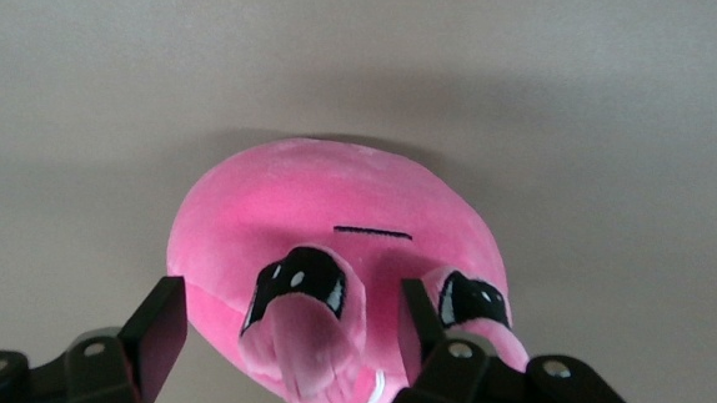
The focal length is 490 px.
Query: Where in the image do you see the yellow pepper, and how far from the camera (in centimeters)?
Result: Not in view.
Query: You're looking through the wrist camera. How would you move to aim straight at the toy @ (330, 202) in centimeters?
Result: Right: 1.4 centimetres, up: 2.7 centimetres.
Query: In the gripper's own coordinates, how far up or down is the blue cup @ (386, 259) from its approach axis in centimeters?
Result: No blue cup in view.
